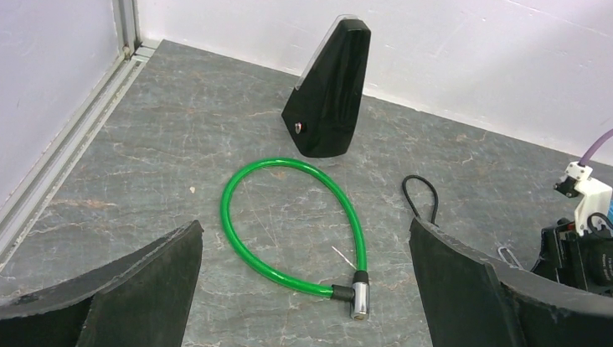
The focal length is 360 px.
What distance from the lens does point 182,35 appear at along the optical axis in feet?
2.26

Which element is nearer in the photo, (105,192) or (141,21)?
(105,192)

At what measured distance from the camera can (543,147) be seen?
2.586 ft

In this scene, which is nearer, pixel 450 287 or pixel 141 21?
pixel 450 287

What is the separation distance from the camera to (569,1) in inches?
23.64

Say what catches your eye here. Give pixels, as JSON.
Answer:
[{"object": "green cable lock", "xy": [285, 161]}]

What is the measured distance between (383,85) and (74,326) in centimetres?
72.9

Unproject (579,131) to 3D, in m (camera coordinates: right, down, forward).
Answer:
(0.598, -0.093, 0.783)

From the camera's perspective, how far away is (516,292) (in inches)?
2.98

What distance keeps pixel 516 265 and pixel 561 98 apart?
15.82 inches

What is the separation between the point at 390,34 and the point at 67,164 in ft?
1.82

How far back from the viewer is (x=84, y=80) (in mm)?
589

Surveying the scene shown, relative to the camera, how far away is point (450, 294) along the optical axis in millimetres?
106

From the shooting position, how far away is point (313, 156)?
578 mm

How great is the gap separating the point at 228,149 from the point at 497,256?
440 mm

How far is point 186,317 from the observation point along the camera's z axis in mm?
127

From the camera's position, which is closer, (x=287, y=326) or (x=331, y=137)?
(x=287, y=326)

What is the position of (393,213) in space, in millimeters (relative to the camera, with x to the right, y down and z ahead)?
(131, 60, 546)
